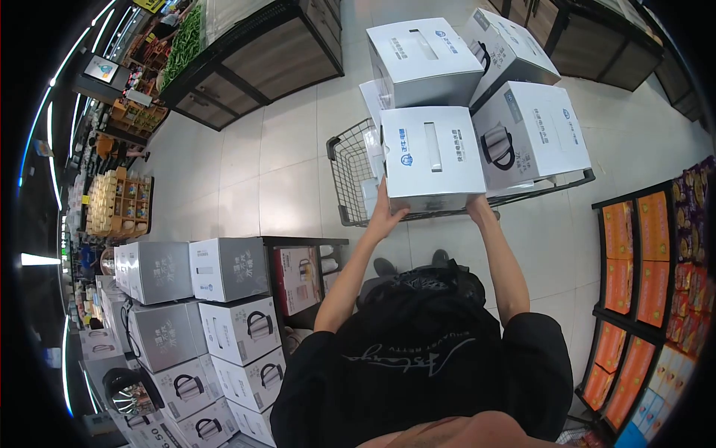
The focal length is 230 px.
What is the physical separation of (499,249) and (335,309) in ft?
1.188

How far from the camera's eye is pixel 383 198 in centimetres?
55.1

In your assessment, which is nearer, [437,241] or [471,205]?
[471,205]

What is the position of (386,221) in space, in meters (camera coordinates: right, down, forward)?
(0.035, -0.010, 0.539)

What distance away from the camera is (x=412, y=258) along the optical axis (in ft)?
4.862

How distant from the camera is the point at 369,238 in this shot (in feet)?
1.764

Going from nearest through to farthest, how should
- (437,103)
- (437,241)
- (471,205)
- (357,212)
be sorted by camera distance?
(437,103) < (471,205) < (357,212) < (437,241)

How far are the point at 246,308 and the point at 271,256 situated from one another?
0.232 m

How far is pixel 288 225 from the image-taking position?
5.827 feet

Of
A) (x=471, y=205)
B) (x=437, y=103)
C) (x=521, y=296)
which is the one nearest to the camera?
(x=521, y=296)

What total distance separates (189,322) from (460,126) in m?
0.949

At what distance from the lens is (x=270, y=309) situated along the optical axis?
2.268 feet

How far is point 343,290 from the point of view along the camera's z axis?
47.7cm

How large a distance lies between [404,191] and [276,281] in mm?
621

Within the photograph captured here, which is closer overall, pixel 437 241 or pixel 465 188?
pixel 465 188

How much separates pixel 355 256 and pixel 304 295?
1.795 feet

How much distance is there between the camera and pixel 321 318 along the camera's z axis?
1.415 ft

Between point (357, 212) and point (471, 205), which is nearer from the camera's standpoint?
point (471, 205)

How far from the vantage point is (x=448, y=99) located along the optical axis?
417mm

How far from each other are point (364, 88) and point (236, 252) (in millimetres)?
611

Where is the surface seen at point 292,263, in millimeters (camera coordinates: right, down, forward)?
(-331, 158, 913)

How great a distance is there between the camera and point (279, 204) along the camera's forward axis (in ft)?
6.036

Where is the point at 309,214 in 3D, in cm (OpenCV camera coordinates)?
(-48.1, -8.7, 173.2)
